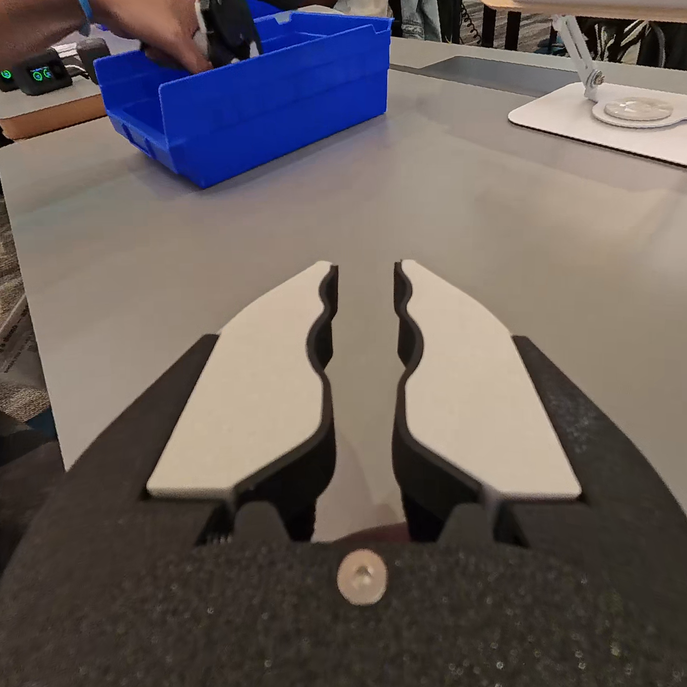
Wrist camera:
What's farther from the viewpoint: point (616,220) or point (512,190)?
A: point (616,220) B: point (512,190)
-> B
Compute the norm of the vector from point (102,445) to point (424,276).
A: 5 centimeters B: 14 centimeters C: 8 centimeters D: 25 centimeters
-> C
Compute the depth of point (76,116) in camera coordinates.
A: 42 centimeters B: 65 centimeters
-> B
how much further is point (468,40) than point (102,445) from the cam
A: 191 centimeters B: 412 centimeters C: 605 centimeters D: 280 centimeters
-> D
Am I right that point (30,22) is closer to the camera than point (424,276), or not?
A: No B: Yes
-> A
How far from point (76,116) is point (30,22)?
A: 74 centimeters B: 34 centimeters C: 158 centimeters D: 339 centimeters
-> B
